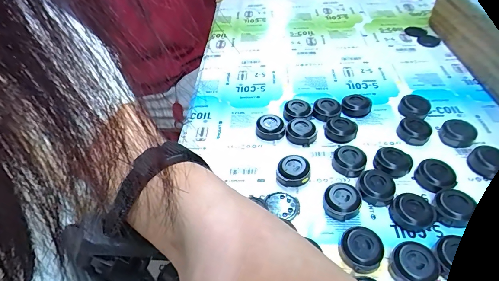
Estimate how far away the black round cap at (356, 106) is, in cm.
33.5
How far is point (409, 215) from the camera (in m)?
0.232
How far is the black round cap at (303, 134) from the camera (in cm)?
31.3
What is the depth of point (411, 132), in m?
0.298
